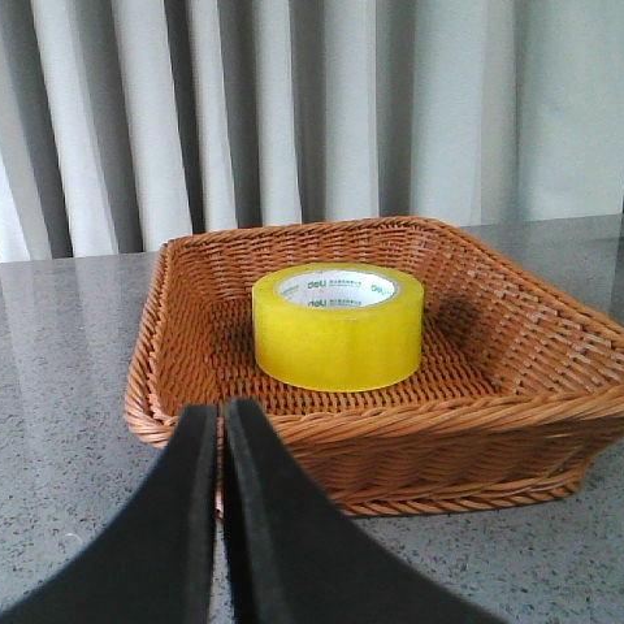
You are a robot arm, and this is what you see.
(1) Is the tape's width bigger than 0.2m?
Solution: Nope
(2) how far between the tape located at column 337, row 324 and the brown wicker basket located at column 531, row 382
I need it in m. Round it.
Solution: 0.11
